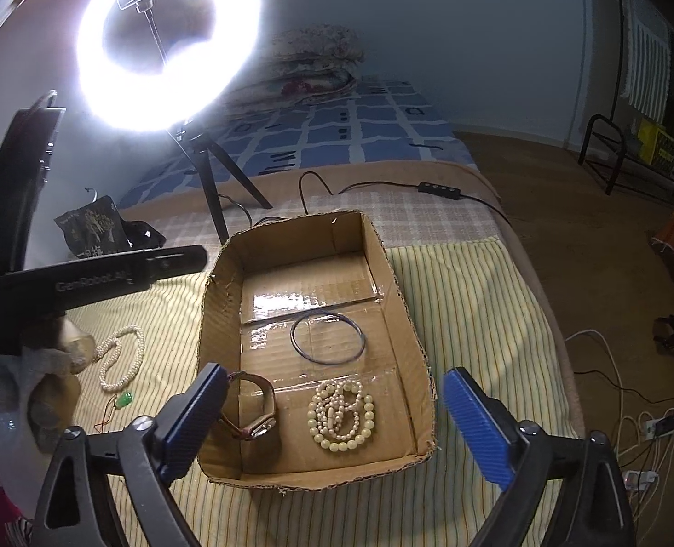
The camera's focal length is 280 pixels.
Prompt: What's the depth to the green pendant near column 124, row 398?
[A] 114.7 cm
[B] 24.5 cm
[C] 53.0 cm
Response: [B]

Prompt: How far is the point at column 183, row 200 from me, looking through this camera?
[A] 53.2 cm
[B] 502.0 cm
[C] 112.4 cm
[D] 237.5 cm
Response: [A]

Prompt: Please compute the straight-line distance between the green pendant near column 124, row 398 and the point at column 95, row 238.
[A] 56.5 cm
[B] 30.1 cm
Response: [B]

Prompt: Can you tell how far the open cardboard box near column 221, row 297 is from the camera?
[A] 28.1 cm
[B] 90.7 cm
[C] 15.6 cm
[D] 50.5 cm
Response: [A]

Prompt: Can you tell if the point at column 187, row 107 is closer to the camera than the red strap near column 257, row 407?
[A] Yes
[B] No
Response: [B]

Prompt: which is nearer, the point at column 271, row 409 or the point at column 305, row 262
[A] the point at column 271, row 409
[B] the point at column 305, row 262
Response: [A]

Prompt: closer to camera: the point at column 95, row 238 or the point at column 449, row 367?
[A] the point at column 95, row 238
[B] the point at column 449, row 367
Response: [B]

